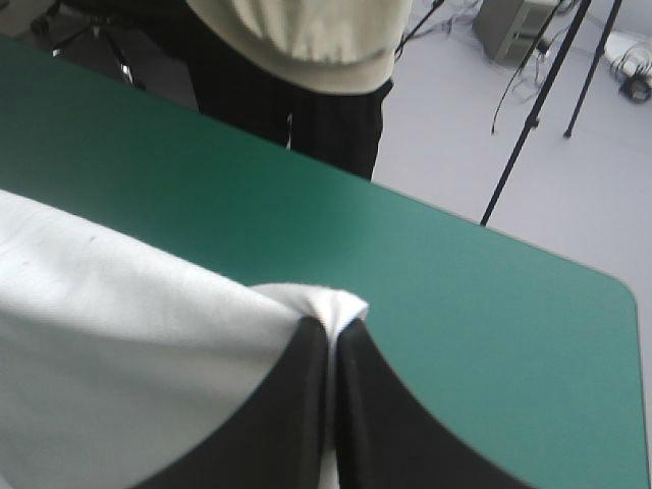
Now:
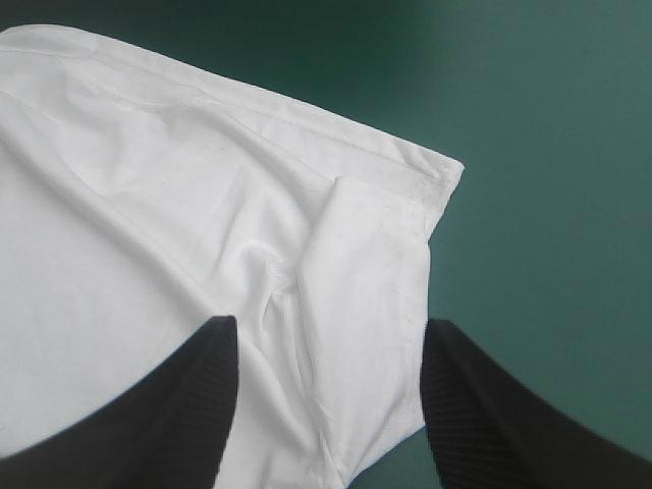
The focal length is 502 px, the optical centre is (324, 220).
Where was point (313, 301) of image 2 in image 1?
out of view
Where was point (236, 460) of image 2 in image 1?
out of view
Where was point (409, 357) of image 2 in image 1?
out of view
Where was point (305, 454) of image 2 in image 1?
out of view
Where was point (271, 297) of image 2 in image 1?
out of view
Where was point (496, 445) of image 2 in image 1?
on the gripper
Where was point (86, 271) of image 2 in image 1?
out of view
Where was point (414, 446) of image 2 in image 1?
out of view
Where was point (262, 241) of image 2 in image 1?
out of view
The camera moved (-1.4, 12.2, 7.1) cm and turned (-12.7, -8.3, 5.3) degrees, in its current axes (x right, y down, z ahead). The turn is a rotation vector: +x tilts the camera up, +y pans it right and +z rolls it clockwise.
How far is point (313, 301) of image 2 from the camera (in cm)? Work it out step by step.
Same point in image 1: out of view, so can't triangulate
Depth by eye ≈ 35.2 cm
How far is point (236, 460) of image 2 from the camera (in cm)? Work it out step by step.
Same point in image 1: out of view, so can't triangulate
Depth by eye ≈ 30.5 cm
